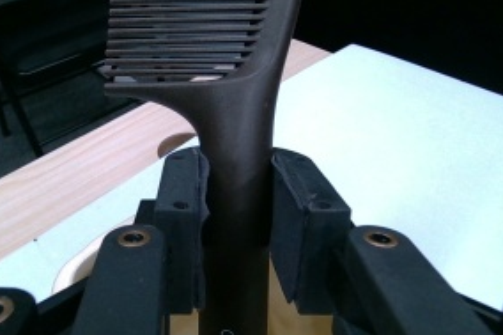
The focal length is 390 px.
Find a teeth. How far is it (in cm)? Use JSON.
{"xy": [186, 11], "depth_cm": 9.8}
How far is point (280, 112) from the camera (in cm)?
34.7
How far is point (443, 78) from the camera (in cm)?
39.0
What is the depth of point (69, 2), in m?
1.10
